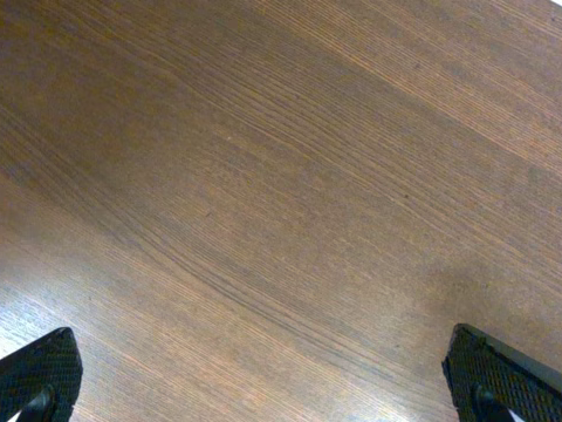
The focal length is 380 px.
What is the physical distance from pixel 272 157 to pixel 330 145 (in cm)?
6.0

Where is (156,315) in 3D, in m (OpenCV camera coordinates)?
(-0.128, 0.107, 0.384)

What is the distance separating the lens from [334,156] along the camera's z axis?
38.7cm

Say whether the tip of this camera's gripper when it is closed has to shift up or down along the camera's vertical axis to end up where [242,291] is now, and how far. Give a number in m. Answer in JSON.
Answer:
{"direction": "down", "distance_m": 0.047}

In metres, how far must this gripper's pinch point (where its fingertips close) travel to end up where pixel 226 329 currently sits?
0.306

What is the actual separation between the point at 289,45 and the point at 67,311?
358 millimetres

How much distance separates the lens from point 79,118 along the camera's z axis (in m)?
0.387

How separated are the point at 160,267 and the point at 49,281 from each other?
11.9cm

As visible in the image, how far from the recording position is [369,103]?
1.271ft

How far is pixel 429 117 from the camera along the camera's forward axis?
1.271 feet

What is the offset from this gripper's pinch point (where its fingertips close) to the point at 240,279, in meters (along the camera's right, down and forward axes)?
(-0.037, 0.035, 0.290)

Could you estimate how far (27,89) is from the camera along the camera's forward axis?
0.387 metres

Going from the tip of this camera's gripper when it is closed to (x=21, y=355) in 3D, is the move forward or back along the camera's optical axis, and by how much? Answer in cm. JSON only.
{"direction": "back", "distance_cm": 2.0}

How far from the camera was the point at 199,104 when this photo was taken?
15.25 inches

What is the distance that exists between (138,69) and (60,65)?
0.276 ft

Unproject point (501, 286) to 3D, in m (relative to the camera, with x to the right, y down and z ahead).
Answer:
(0.220, 0.076, 0.385)

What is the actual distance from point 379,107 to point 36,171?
36.1 cm

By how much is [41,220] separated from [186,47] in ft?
0.772

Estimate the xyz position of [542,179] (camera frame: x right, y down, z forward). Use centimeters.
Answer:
(26.2, -3.1, 38.7)

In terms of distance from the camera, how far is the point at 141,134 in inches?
15.24

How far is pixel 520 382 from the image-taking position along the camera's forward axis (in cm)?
7.0

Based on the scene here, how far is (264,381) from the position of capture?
0.384 m
